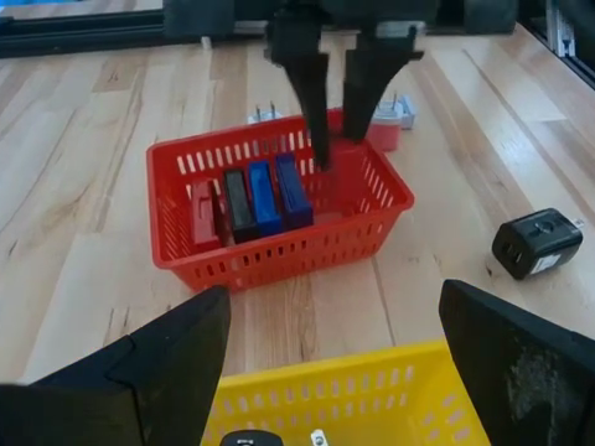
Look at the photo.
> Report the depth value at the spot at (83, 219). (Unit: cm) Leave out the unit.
31.8
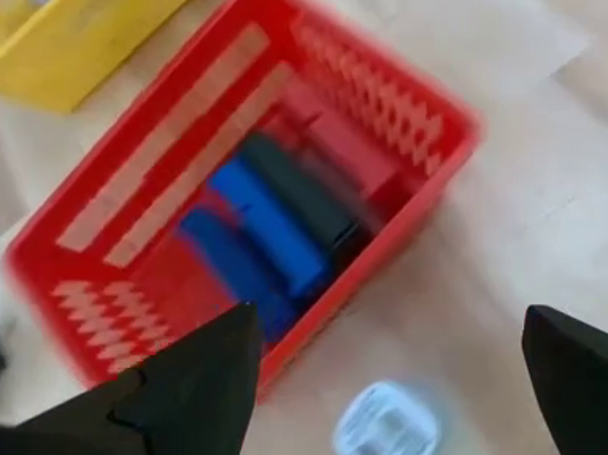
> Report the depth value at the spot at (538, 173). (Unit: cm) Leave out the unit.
20.0
